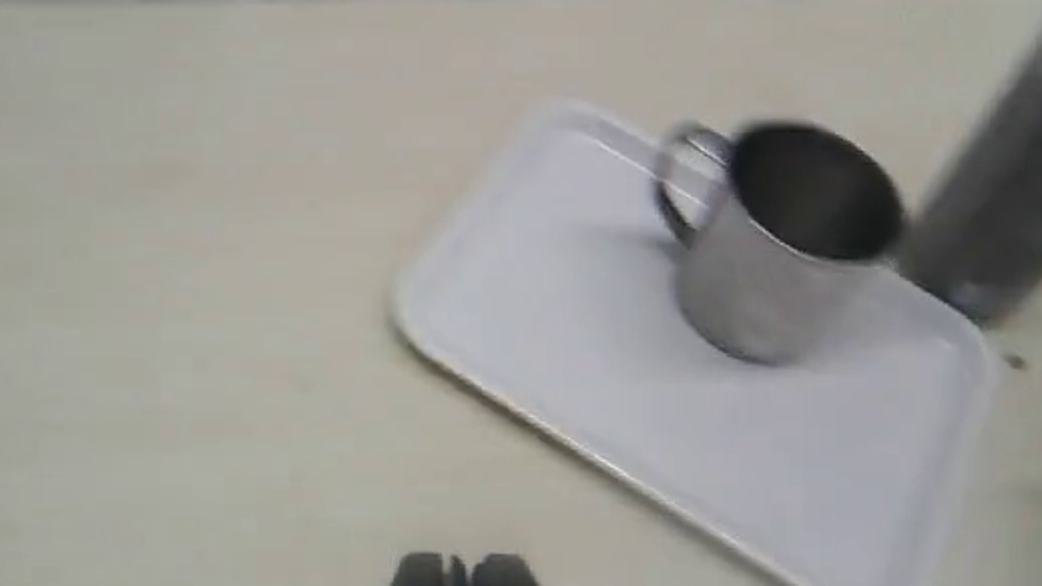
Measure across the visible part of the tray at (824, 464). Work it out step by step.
True span ~ 28.6 cm
Edges: (468, 197), (955, 501)
Span in pixels = sqrt((955 - 468)**2 + (501 - 197)**2) = 574 px
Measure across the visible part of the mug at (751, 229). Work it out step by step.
True span ~ 11.1 cm
Edges: (682, 314), (831, 132)
Span in pixels = sqrt((831 - 682)**2 + (314 - 132)**2) = 235 px
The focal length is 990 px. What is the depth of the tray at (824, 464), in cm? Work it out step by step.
Distance = focal length * true span / span in pixels = 990 * 28.6 / 574 = 49.3 cm
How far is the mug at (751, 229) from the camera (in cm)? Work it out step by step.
Distance = focal length * true span / span in pixels = 990 * 11.1 / 235 = 46.8 cm
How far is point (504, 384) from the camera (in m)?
0.473
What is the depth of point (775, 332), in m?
0.469
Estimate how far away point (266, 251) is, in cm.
49.9
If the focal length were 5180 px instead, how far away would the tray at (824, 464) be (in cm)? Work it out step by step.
Distance = focal length * true span / span in pixels = 5180 * 28.6 / 574 = 258.1 cm
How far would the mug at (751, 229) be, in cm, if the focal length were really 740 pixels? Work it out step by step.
Distance = focal length * true span / span in pixels = 740 * 11.1 / 235 = 35.0 cm
